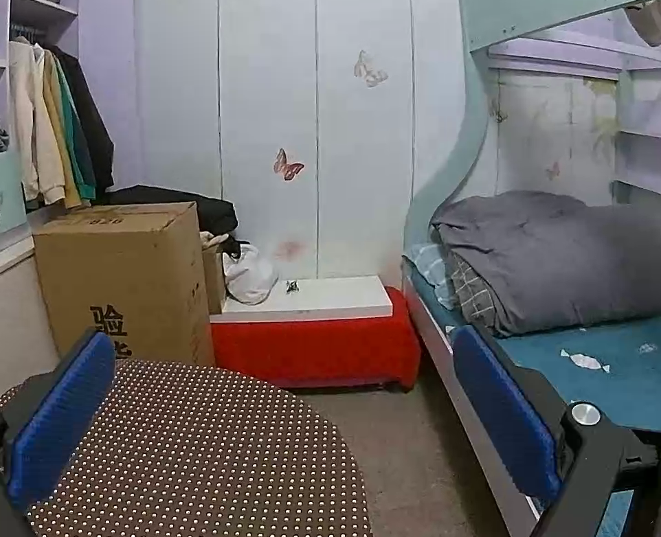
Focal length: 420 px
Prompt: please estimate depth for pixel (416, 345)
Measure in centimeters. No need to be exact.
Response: 160 cm

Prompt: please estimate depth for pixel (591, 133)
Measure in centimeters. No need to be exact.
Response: 169 cm

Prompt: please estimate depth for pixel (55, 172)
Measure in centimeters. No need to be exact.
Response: 112 cm

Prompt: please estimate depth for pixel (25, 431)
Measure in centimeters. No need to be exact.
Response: 6 cm

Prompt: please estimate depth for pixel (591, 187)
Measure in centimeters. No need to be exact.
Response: 178 cm

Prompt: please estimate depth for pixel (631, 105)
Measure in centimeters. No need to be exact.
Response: 157 cm

